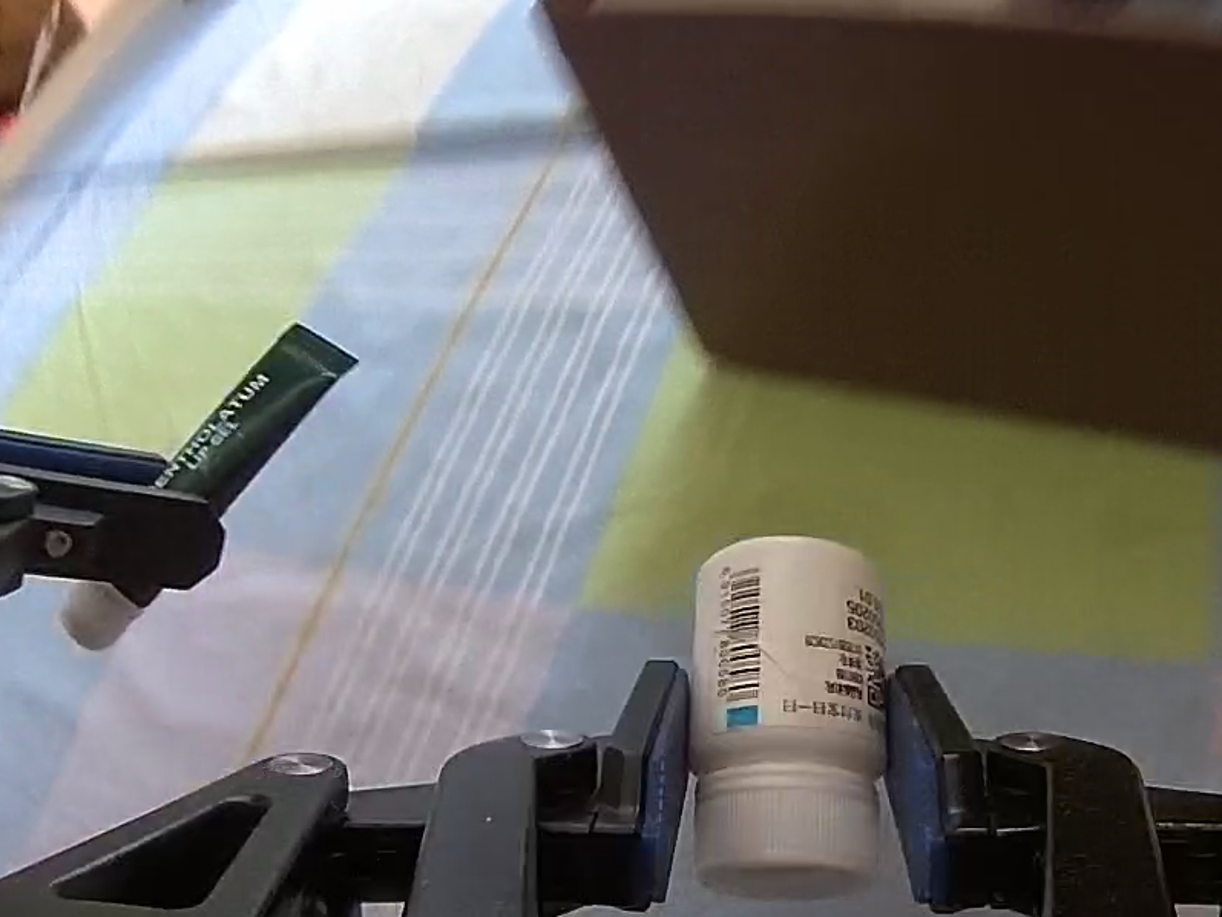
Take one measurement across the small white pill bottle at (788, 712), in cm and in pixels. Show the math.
Physical size ~ 4.1 cm
Edges: (788, 537), (788, 894)
Size in pixels = 894 - 537 = 357 px
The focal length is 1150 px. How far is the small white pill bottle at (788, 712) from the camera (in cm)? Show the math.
Depth = focal length * physical size / size in pixels = 1150 * 4.1 / 357 = 13.2 cm
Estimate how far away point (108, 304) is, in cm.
40.7
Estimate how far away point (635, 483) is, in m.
0.29
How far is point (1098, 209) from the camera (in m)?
0.20
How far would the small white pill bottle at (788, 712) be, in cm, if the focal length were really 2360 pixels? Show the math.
Depth = focal length * physical size / size in pixels = 2360 * 4.1 / 357 = 27.1 cm
